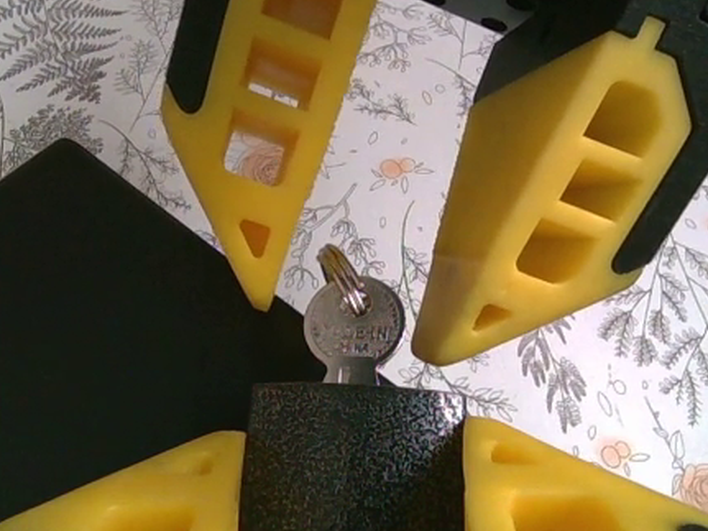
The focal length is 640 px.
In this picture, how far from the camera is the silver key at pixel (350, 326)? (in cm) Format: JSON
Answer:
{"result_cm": 10}
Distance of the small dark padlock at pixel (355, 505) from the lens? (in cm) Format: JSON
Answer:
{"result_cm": 8}
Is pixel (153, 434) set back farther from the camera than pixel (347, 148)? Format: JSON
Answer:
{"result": false}
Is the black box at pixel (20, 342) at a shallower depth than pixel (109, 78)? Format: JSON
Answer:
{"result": true}
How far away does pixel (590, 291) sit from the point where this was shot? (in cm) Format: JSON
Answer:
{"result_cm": 11}
